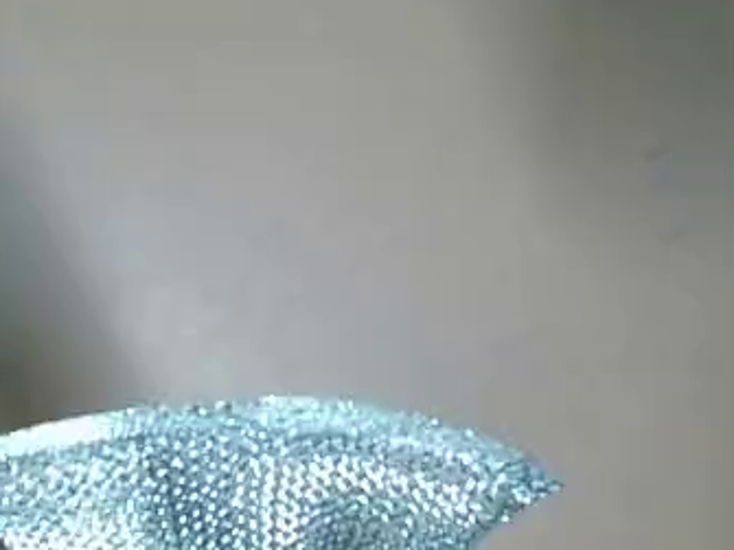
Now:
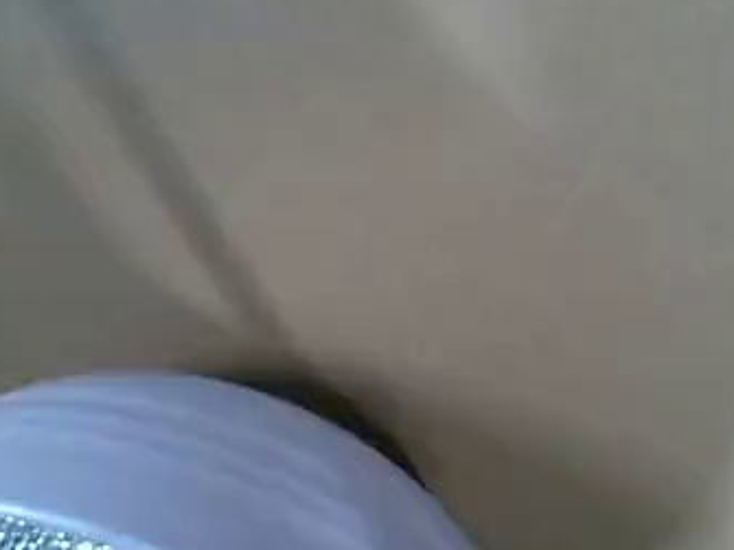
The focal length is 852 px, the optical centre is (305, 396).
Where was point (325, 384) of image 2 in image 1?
out of view
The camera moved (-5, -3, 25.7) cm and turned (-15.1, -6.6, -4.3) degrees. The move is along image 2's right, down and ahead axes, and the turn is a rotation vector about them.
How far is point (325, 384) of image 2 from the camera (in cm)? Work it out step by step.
Match in image 1: out of view, so can't triangulate
Estimated depth ≈ 15.2 cm
